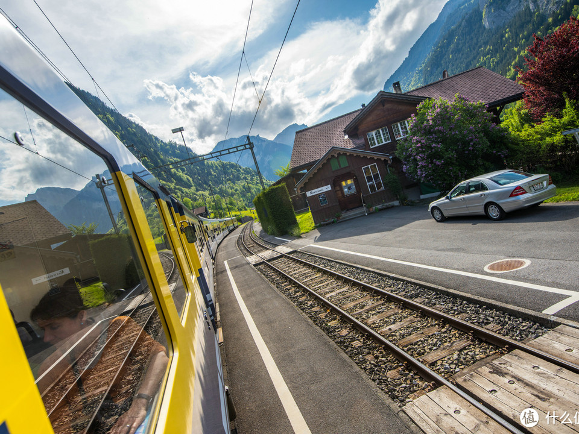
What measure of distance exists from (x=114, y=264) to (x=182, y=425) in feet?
3.86

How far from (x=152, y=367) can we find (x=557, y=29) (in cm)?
2125

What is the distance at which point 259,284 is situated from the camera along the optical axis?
11.0 meters

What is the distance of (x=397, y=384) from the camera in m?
4.12

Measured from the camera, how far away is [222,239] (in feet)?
136

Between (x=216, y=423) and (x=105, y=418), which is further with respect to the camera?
(x=216, y=423)

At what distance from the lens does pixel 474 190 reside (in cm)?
1071

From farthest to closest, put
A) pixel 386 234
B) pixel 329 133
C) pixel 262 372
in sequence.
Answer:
pixel 329 133
pixel 386 234
pixel 262 372

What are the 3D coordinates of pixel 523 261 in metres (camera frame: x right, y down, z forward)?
(5.18, 0.99, 6.44)

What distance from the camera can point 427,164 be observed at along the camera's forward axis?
57.1ft

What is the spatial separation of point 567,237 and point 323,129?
27424 millimetres

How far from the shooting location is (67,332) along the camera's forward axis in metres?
1.60

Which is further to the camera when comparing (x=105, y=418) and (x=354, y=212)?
(x=354, y=212)

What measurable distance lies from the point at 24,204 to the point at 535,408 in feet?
15.2

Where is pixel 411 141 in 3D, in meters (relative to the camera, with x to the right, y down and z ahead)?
(7.84, -4.85, 18.78)

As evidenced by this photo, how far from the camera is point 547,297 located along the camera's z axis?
487cm

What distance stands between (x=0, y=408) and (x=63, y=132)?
1.50 m

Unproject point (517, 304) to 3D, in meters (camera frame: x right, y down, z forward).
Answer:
(3.86, 1.48, 4.91)

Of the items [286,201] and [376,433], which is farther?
[286,201]

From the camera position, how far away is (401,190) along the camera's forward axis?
2097 cm

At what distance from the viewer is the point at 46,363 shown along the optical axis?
4.56 feet

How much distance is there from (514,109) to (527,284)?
20.1 m

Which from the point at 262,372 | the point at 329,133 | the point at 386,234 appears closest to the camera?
the point at 262,372
